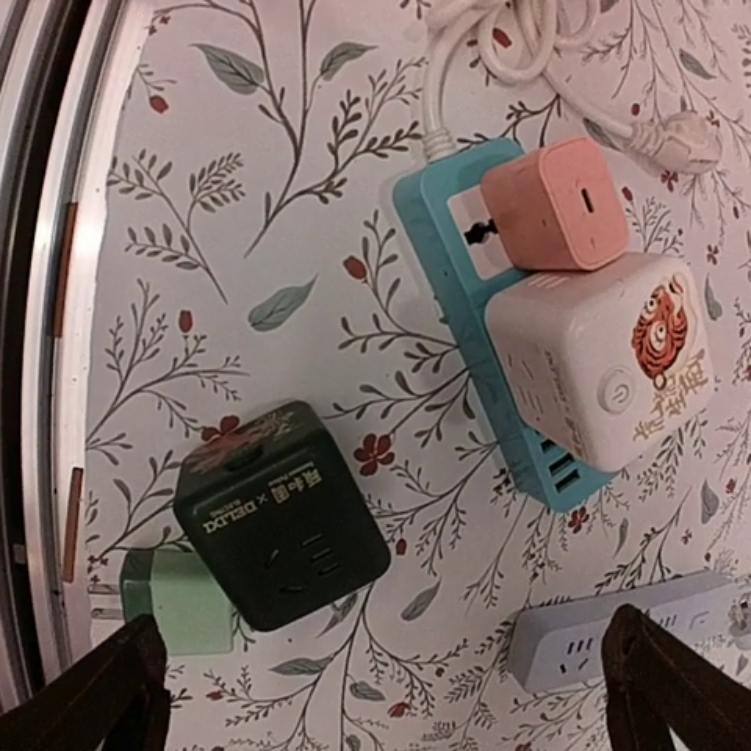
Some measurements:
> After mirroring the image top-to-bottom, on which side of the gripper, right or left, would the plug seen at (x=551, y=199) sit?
right
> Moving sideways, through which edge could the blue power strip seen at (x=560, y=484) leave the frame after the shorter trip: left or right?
right
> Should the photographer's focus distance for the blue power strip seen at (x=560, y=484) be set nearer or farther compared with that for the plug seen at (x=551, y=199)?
farther
